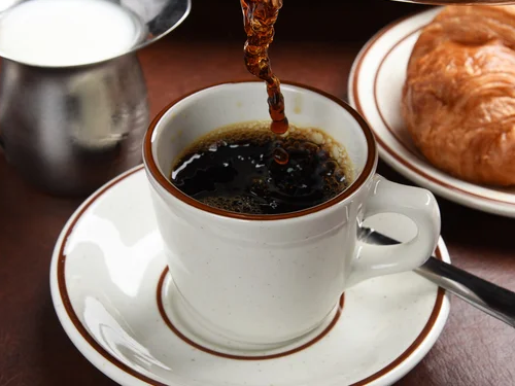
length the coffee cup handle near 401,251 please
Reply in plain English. I make the coffee cup handle near 401,251 about 0.042m.
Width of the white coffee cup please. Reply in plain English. Approximately 0.092m.
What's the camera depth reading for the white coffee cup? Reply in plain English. It's about 0.365m away.
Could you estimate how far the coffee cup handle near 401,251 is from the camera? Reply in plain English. Close to 0.400m.
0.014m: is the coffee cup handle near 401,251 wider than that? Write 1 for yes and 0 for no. 1
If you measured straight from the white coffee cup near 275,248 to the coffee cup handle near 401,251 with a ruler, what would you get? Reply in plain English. approx 0.058m
